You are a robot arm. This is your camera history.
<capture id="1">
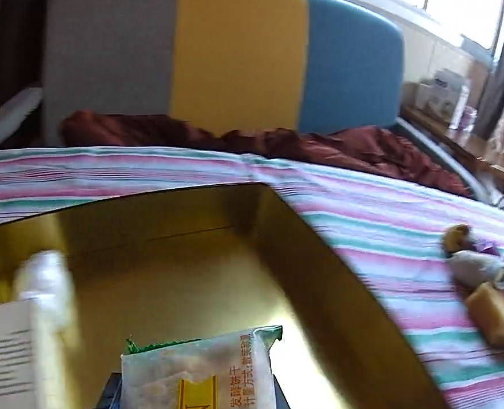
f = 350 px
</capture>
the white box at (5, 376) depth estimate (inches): 5
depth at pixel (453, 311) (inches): 13
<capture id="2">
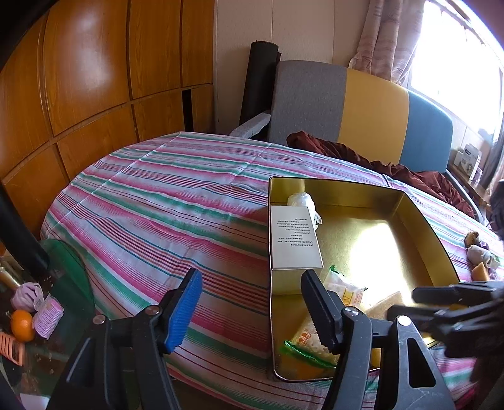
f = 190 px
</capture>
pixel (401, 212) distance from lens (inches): 12
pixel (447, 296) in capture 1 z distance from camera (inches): 14
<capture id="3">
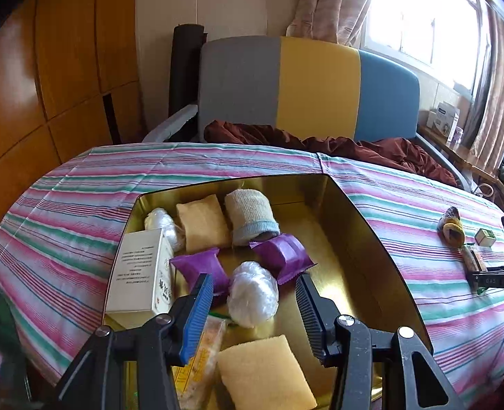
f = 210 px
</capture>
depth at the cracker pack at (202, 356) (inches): 5
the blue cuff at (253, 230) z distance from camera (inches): 9
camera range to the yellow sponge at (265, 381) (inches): 4
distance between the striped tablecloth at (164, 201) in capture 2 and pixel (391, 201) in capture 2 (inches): 17
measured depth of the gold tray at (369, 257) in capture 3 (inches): 8
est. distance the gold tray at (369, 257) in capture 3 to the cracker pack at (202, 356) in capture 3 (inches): 8
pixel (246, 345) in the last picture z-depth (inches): 5
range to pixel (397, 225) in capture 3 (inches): 11
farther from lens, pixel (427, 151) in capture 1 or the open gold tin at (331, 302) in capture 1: pixel (427, 151) in capture 1
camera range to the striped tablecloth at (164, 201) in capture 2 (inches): 13
